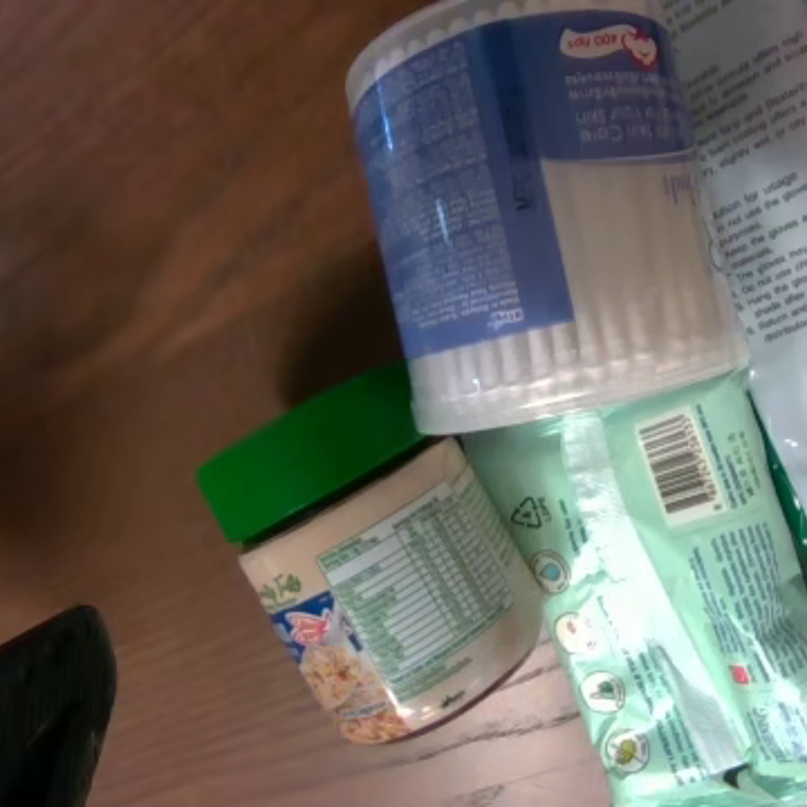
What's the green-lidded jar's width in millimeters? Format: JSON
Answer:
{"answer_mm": 62}
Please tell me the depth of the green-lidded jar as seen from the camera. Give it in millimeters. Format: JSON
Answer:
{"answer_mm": 170}
